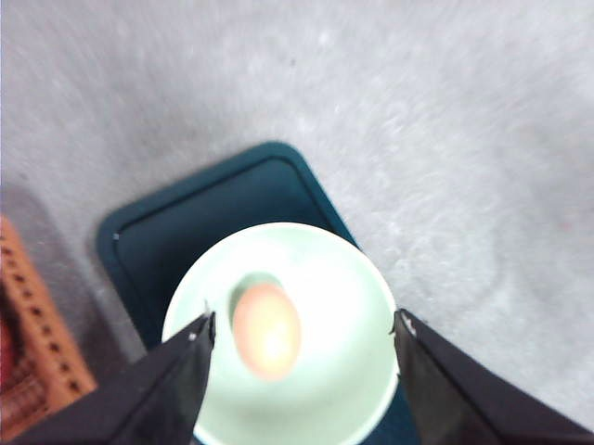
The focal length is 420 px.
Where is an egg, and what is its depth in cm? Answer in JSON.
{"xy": [266, 328], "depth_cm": 27.4}
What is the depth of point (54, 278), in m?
0.286
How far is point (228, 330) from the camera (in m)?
0.288
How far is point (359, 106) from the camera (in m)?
0.367
